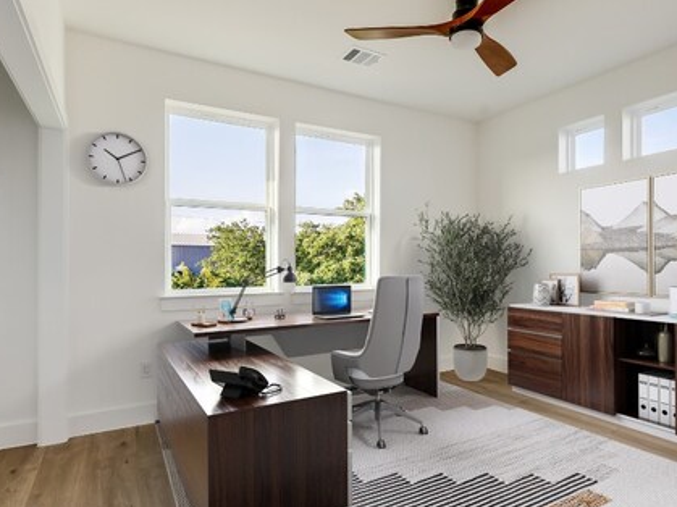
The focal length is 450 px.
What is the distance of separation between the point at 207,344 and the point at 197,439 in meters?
1.35

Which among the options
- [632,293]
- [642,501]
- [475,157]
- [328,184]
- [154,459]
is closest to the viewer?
[642,501]

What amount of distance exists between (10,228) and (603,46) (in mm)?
4526

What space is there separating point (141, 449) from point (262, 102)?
2.92m

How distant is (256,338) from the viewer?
4130mm

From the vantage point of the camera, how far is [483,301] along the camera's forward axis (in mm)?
4475

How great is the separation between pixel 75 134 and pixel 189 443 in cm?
247

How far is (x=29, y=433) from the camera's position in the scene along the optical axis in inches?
126

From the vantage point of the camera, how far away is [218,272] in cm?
399

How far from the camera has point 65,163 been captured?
334 cm

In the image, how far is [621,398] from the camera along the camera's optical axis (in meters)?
3.31

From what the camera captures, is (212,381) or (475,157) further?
(475,157)

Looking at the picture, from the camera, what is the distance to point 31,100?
277 centimetres

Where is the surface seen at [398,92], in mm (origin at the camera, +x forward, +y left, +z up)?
(4499, -606, 1589)

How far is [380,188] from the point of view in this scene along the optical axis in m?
4.73

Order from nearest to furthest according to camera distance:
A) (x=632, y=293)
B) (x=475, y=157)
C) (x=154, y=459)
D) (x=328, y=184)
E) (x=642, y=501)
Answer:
(x=642, y=501) < (x=154, y=459) < (x=632, y=293) < (x=328, y=184) < (x=475, y=157)

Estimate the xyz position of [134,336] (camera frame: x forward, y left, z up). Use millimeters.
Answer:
(3571, 1549, -643)

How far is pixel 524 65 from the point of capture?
384 centimetres

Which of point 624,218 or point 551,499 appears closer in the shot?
point 551,499

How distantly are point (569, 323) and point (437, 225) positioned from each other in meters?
1.83

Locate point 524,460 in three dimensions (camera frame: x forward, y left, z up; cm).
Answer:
(268, -115, -128)

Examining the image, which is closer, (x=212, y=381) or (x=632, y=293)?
(x=212, y=381)

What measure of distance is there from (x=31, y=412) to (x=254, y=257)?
6.39 feet
